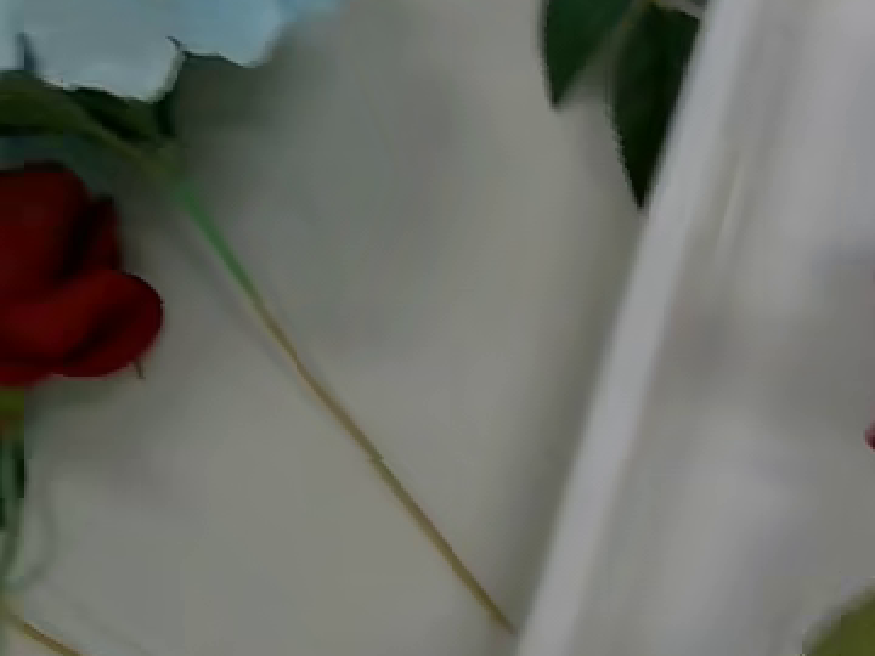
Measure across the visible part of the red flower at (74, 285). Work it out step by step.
Physical span ≈ 6.4 cm
Opposite edges: (74, 176), (74, 375)
Apparent span = 375 - 176 = 199 px
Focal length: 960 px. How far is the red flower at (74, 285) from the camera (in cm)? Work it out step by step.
Depth = focal length * physical span / apparent span = 960 * 6.4 / 199 = 30.9 cm
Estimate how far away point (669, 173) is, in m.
0.261
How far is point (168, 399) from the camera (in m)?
0.327
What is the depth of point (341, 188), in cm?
32.1
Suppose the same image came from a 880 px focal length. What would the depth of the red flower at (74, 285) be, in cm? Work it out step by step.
Depth = focal length * physical span / apparent span = 880 * 6.4 / 199 = 28.3 cm
